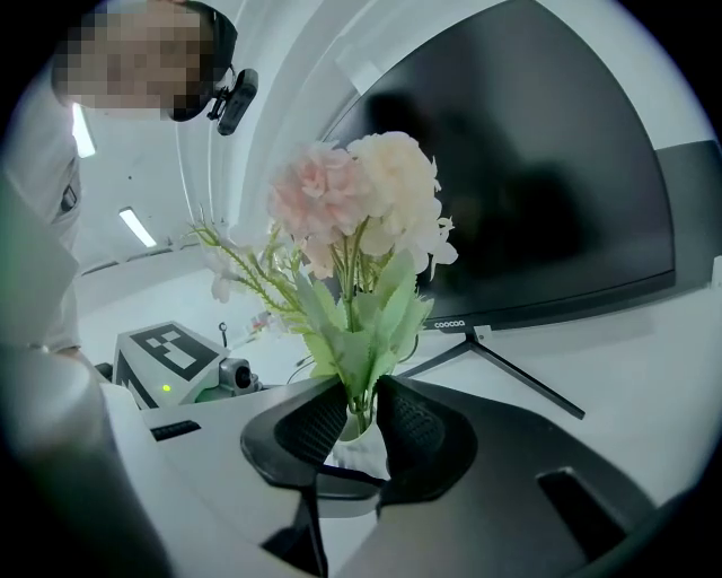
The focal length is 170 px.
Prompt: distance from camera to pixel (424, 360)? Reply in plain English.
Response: Relative to the camera, pixel (424, 360) sits at a depth of 31.9 centimeters.

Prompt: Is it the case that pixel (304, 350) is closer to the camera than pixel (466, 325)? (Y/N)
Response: N.

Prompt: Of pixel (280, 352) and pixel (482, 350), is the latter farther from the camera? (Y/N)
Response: N.

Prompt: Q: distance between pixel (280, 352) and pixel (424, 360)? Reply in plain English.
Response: The distance separating pixel (280, 352) and pixel (424, 360) is roughly 75.0 centimeters.

